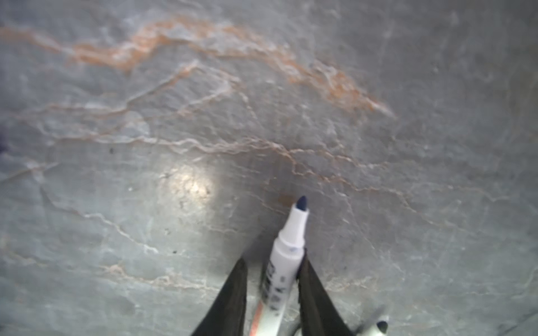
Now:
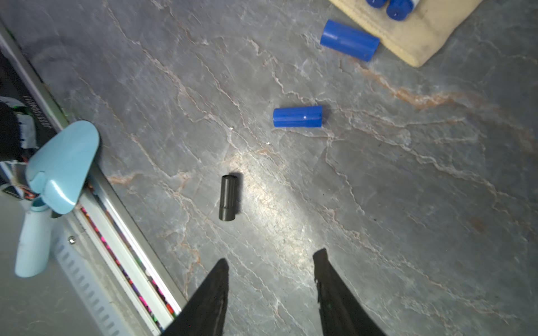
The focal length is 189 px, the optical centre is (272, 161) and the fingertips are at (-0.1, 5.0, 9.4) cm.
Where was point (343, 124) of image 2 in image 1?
[37, 140]
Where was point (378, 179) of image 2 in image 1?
[142, 199]
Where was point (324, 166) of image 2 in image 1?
[59, 214]
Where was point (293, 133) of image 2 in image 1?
out of view
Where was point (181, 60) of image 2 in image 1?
out of view
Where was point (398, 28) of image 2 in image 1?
out of view
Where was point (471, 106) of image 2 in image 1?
[194, 37]
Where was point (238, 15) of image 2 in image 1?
out of view
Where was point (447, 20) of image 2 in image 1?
out of view
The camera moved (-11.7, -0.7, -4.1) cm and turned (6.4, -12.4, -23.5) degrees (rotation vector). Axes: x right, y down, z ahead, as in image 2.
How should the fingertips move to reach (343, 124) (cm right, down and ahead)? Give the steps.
Same point in image 1: (37, 140)
Lens distortion: small
With the camera's turn undone = (37, 140) rotated by (-6.4, 12.4, 23.5) degrees = (140, 97)
Parallax in x = 140 − 343 = -203 px
Pixels from centre = 140 − 272 = -132 px
Depth = (focal length × move right − pixels from centre × move ahead) / parallax = (189 × (-11.7) − (-132) × (-4.1)) / (-203) = (-2211.3 − 541.2) / (-203) = -2752.5 / (-203) = 13.6 cm
Right of the camera = (x − centre x) × depth / focal length = (343 − 272) × 13.6 / 189 = 5.1 cm
Down from the camera = (y − centre y) × depth / focal length = (124 − 161) × 13.6 / 189 = -2.7 cm
From the fingertips = (right, down, depth) − fingertips = (5.1, -2.7, 13.6) − (-0.1, 5.0, 9.4) = (5.2, -7.7, 4.2) cm
Between the fingers? no
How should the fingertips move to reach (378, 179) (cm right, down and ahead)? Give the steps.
Same point in image 1: (142, 199)
Lens distortion: small
With the camera's turn undone = (142, 199) rotated by (-6.4, 12.4, 23.5) degrees = (185, 173)
Parallax in x = 185 − 378 = -193 px
Pixels from centre = 185 − 272 = -87 px
Depth = (focal length × move right − pixels from centre × move ahead) / parallax = (189 × (-11.7) − (-87) × (-4.1)) / (-193) = (-2211.3 − 356.7) / (-193) = -2568 / (-193) = 13.3 cm
Right of the camera ≈ 7.5 cm
Down from the camera ≈ 1.1 cm
From the fingertips = (right, down, depth) − fingertips = (7.5, 1.1, 13.3) − (-0.1, 5.0, 9.4) = (7.6, -3.9, 3.9) cm
Between the fingers? no
